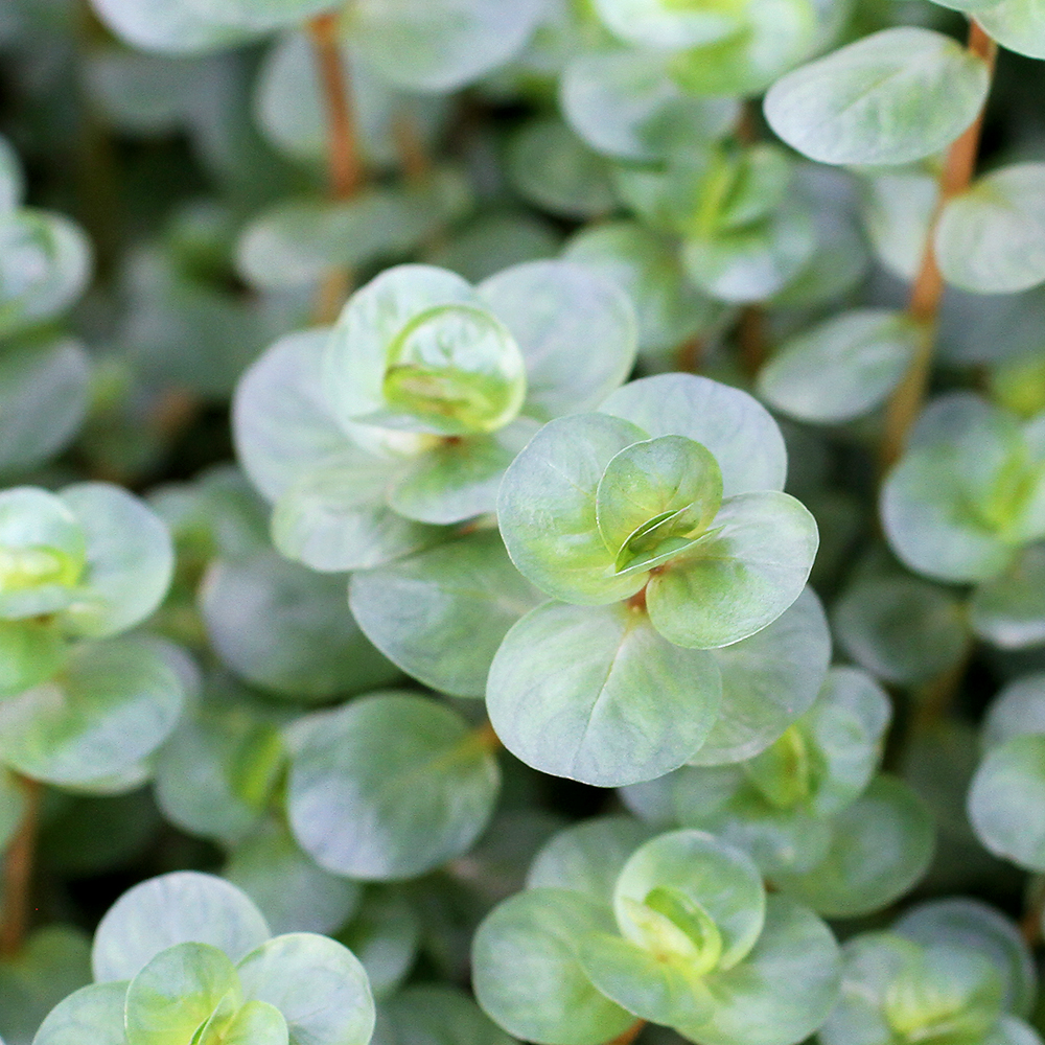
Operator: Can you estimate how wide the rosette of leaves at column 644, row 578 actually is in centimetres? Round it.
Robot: 3 cm
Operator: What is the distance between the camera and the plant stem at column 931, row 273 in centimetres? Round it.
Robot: 17 cm
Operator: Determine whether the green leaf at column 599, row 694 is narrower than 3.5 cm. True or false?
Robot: true
